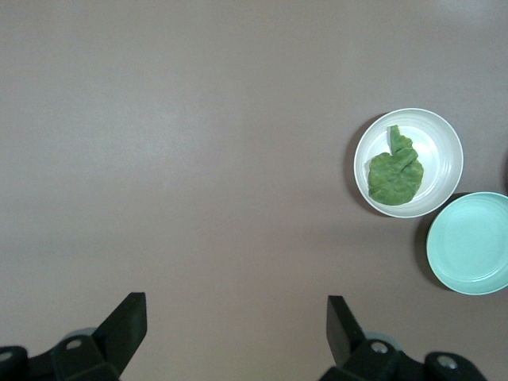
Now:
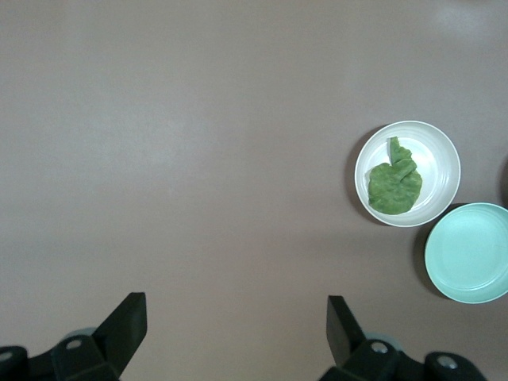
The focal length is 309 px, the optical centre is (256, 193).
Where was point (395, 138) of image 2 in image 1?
[395, 127]
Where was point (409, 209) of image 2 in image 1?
[410, 200]
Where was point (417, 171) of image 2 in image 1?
[418, 160]
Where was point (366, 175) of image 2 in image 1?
[365, 165]
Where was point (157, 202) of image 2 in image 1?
[152, 196]
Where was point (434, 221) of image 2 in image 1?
[436, 212]
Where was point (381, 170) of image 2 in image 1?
[381, 160]
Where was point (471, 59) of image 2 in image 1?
[474, 43]
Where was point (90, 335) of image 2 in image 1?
on the gripper
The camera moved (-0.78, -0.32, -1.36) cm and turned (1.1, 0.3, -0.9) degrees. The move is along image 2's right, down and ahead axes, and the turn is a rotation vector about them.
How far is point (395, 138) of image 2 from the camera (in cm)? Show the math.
Match in image 1: (395, 127)
Lens distortion: small
Corrected for the turn = (395, 127) rotated by (-1.1, -0.3, 0.9) degrees = (393, 135)
Parallax in y = 135 − 138 = -3 px, too small to triangulate
Depth by eye ≈ 57.3 cm
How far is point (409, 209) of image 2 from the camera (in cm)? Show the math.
Match in image 1: (410, 200)
Lens distortion: small
Corrected for the turn = (410, 200) rotated by (-1.1, -0.3, 0.9) degrees = (408, 208)
Parallax in x = 408 − 409 = -1 px, too small to triangulate
Depth by eye ≈ 59.0 cm
